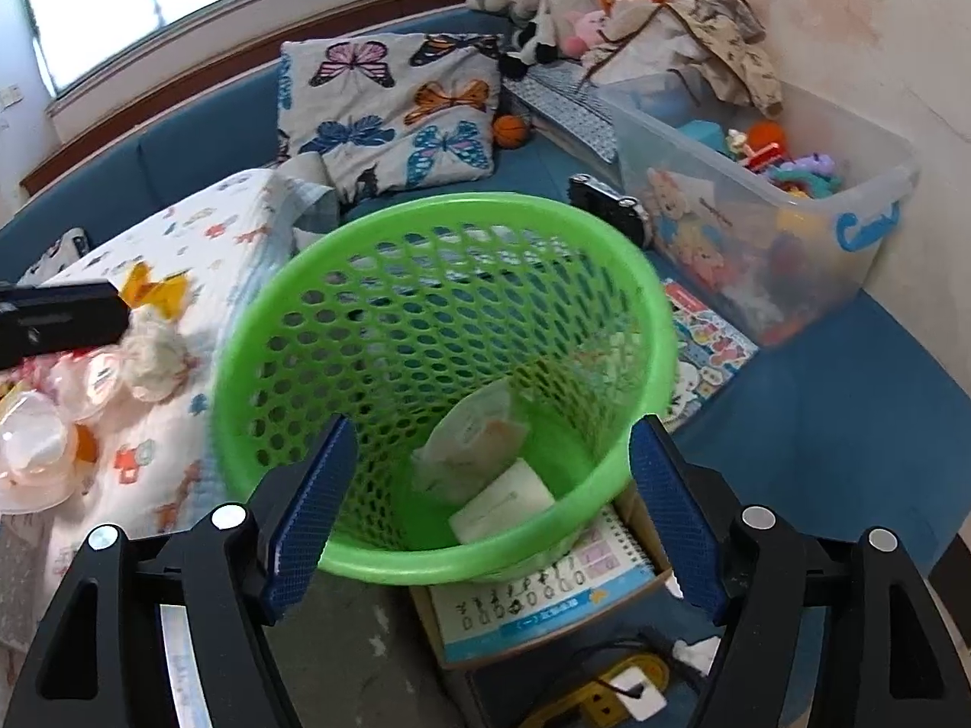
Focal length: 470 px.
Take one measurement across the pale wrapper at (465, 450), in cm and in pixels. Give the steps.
Physical size ≈ 12.9 cm
Edges: (420, 493), (519, 401)
Apparent size = √((519 − 420)² + (493 − 401)²) = 135 px
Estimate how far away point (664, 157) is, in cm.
59.1
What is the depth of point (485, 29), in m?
1.17
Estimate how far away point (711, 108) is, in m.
0.71
